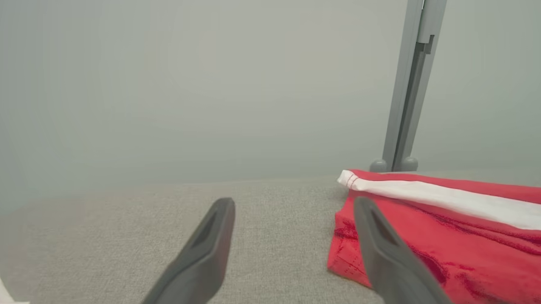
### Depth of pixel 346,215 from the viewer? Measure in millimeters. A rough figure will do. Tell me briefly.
257 mm from the camera.

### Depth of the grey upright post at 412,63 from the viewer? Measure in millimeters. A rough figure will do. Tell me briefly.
587 mm from the camera.

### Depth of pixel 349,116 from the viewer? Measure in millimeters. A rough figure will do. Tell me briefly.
627 mm from the camera.

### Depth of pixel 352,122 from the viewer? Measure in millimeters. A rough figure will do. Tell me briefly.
633 mm from the camera.

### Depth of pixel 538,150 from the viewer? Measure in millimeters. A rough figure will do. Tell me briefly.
653 mm from the camera.

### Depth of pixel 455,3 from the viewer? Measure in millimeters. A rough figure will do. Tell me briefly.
535 mm from the camera.

